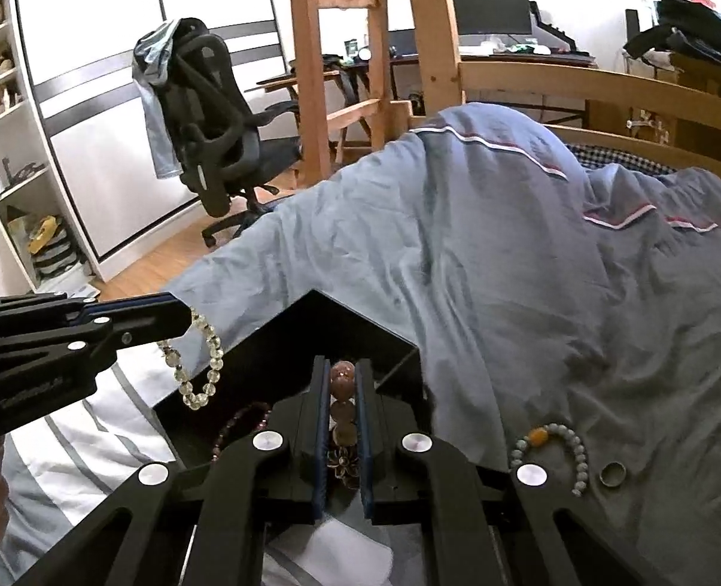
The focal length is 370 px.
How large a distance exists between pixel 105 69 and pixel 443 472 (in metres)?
2.25

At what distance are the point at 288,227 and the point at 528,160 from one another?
32.8cm

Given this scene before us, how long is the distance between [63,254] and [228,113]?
1.34 meters

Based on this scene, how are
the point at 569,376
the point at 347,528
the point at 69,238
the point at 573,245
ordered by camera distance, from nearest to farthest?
the point at 347,528 → the point at 569,376 → the point at 573,245 → the point at 69,238

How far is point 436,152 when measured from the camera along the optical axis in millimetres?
502

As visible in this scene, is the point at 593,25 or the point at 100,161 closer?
the point at 593,25

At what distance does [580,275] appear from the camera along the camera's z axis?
0.32 metres

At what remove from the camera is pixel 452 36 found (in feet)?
2.22

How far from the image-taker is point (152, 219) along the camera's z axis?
1.90 metres

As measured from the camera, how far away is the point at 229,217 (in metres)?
1.75

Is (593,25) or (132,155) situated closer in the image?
(593,25)

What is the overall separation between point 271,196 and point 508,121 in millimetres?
1578

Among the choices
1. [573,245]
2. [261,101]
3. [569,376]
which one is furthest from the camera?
[261,101]

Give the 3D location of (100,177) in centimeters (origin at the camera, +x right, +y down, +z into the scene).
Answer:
(-138.4, -61.2, 155.5)

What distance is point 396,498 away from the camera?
6.8 cm

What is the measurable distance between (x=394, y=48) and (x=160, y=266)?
1642 millimetres

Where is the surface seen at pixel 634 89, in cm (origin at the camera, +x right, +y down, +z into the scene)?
(58.1, -41.5, 52.5)

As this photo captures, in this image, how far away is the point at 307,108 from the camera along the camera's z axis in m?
0.66

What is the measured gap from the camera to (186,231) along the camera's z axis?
6.588 ft

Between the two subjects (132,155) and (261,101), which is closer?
(132,155)

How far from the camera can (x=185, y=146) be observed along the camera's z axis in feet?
4.18

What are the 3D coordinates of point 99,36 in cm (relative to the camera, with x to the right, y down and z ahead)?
(-138.4, -136.6, 123.9)

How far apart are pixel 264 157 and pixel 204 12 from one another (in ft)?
4.52
